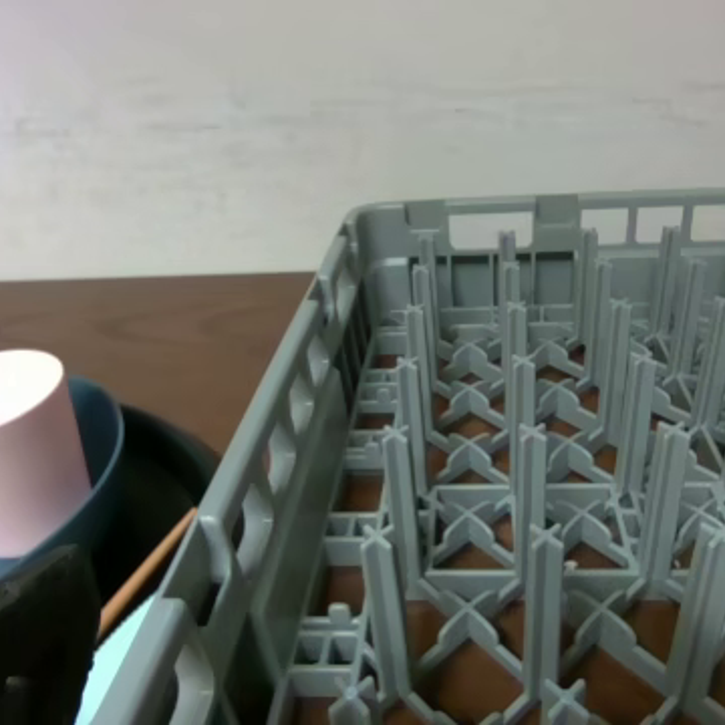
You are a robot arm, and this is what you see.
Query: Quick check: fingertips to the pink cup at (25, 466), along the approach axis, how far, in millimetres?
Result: 168
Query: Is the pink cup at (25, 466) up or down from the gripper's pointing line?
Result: down
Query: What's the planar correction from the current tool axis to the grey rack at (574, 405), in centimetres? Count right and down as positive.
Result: (+8.1, +11.3)
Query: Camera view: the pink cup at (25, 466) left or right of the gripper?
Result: left
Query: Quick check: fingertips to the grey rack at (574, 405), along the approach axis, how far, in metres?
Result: 0.266
